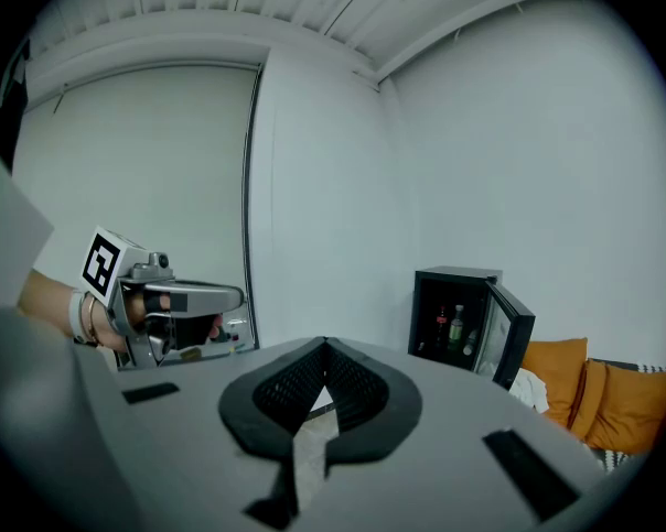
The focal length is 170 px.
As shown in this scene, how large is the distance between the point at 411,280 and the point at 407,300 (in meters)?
0.15

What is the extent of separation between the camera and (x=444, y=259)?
3.188ft

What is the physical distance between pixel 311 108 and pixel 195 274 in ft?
6.09

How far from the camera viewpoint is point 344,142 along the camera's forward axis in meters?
0.92

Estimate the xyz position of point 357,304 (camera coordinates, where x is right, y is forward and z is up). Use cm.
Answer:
(16.2, 106.6, -25.2)

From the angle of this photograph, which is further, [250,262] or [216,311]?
[250,262]

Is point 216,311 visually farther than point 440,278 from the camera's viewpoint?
No

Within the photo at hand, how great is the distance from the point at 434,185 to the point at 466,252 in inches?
19.28

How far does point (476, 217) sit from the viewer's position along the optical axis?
76.8 centimetres

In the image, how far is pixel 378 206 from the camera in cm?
110.3

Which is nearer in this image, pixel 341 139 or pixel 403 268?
pixel 341 139

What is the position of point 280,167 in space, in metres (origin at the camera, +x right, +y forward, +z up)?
(-0.263, 0.735, 0.495)

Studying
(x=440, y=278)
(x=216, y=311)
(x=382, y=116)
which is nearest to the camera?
(x=216, y=311)

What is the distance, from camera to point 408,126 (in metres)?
1.00

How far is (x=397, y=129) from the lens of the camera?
1.05 m

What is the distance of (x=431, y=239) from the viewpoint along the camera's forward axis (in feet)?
3.38

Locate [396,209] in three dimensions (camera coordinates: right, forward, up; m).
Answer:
(0.485, 1.181, 0.425)

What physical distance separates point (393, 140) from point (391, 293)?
1.24m

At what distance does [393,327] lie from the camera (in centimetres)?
128.2

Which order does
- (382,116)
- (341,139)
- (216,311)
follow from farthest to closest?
(382,116)
(341,139)
(216,311)

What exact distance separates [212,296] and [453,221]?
1.19 m

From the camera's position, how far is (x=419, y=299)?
2.619 feet

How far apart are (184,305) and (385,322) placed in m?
1.30
